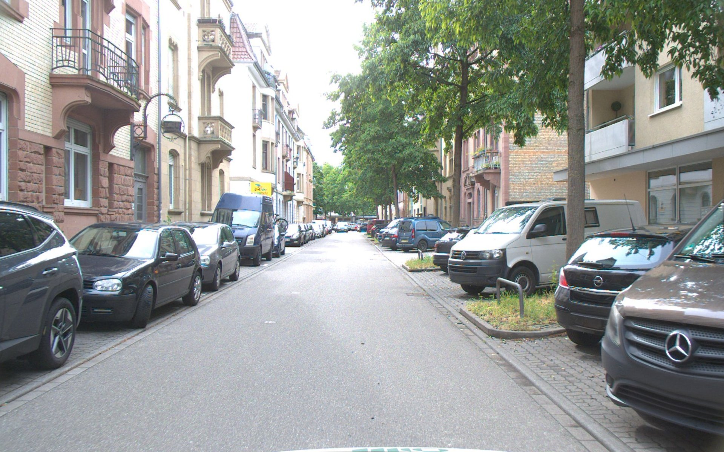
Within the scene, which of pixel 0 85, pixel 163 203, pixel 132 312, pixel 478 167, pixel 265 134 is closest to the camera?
pixel 132 312

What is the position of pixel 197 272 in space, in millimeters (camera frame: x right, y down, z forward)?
(-3165, 880, 11265)

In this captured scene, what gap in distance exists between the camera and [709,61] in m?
10.3

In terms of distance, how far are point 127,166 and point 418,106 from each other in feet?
38.3

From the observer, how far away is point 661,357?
4.16 m

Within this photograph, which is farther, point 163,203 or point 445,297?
point 163,203

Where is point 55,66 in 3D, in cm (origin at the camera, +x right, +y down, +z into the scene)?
(-676, -320, 1316)

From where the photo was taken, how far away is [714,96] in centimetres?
967

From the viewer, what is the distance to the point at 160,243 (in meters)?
9.59

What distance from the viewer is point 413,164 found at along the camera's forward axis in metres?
45.0

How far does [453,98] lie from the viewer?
80.1 feet

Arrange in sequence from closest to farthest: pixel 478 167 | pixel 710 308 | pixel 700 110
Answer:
pixel 710 308 < pixel 700 110 < pixel 478 167

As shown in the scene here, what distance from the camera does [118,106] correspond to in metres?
15.3

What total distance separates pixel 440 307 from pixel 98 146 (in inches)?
385

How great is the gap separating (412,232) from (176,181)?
1459 centimetres

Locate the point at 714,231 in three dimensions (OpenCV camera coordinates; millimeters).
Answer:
(2980, 73, 5228)

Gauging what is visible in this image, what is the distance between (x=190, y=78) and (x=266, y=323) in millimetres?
17030

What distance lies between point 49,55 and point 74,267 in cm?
810

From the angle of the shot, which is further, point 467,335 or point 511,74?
point 511,74

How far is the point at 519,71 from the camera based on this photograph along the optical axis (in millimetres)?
12282

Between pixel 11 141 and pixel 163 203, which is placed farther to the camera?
pixel 163 203

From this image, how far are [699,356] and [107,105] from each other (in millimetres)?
14662

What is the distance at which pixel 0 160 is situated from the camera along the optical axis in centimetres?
1172
